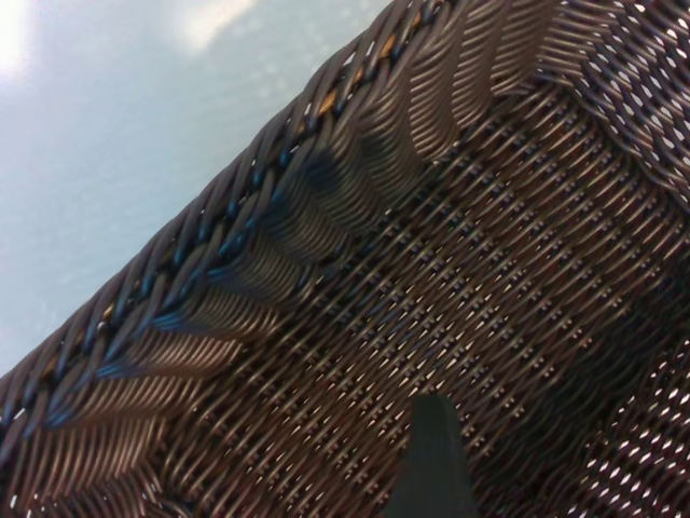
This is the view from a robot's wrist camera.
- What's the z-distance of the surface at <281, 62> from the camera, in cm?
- 28 cm or so.
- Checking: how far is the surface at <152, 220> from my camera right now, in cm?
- About 27 cm.
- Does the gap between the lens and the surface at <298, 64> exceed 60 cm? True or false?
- false
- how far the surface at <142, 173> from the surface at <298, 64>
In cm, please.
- That's roughly 9 cm.
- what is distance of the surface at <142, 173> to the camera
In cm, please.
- Roughly 27 cm from the viewpoint.
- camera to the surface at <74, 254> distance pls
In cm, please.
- That's 27 cm.
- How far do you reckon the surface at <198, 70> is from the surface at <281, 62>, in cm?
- Around 4 cm, point to point.
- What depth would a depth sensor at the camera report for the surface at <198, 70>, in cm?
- 28 cm or so.
